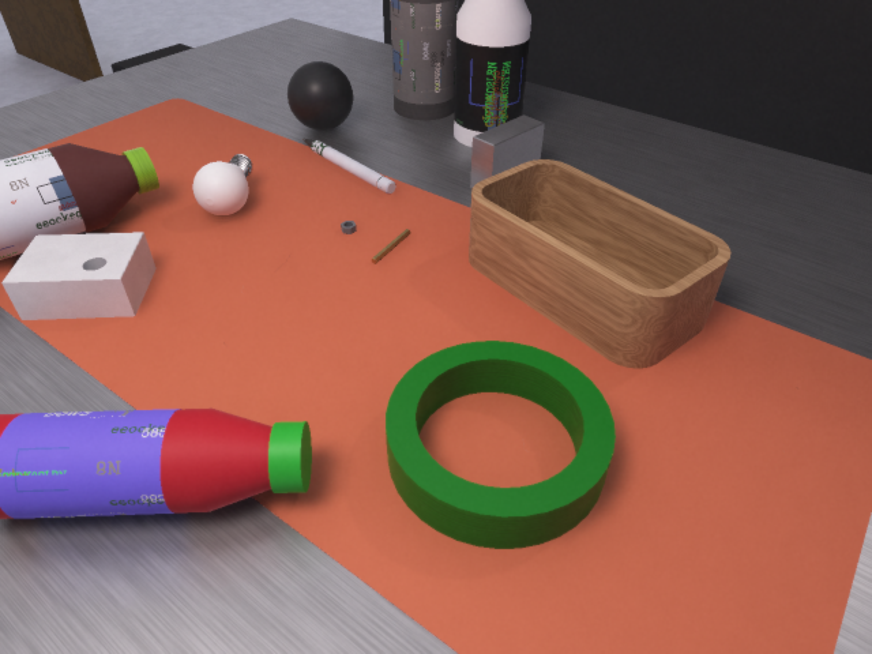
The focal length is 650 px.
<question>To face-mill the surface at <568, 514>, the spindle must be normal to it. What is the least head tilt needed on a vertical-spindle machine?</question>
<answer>about 90°</answer>
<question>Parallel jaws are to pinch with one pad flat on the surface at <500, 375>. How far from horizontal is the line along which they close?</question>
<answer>about 0°</answer>
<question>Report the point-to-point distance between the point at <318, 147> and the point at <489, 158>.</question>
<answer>about 15.1 centimetres</answer>
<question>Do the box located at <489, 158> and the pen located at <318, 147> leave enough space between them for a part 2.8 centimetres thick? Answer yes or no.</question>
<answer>yes</answer>
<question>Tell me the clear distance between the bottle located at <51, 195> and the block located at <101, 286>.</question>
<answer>about 1.3 centimetres</answer>
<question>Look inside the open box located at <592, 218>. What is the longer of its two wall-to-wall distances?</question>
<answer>about 13.4 centimetres</answer>
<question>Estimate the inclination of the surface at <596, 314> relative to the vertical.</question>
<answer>about 0°</answer>
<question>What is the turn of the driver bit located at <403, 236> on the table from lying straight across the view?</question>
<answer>about 59°</answer>
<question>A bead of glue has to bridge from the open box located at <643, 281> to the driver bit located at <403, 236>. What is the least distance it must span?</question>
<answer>about 4.5 centimetres</answer>
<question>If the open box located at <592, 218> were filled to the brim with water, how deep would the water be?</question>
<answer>about 4.3 centimetres</answer>
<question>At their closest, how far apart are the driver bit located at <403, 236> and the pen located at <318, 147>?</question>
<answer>about 5.3 centimetres</answer>
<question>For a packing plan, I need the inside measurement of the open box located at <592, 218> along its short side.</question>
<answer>about 6.6 centimetres</answer>
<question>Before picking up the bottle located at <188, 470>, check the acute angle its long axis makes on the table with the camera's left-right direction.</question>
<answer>about 3°</answer>
